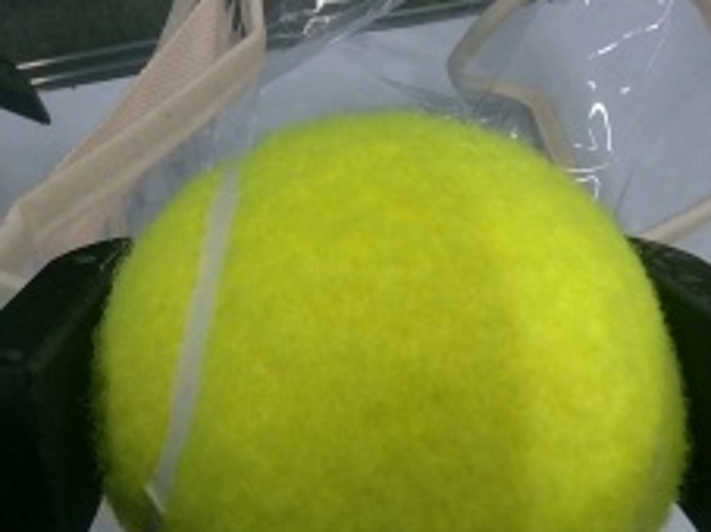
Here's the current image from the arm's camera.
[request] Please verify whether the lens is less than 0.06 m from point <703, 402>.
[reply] No.
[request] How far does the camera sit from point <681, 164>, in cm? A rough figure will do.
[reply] 38 cm.
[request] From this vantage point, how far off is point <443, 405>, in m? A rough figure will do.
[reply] 0.06 m.
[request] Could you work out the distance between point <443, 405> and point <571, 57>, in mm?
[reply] 379 mm.
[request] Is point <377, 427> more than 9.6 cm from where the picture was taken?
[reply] No.
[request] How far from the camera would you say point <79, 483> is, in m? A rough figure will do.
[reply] 0.08 m.
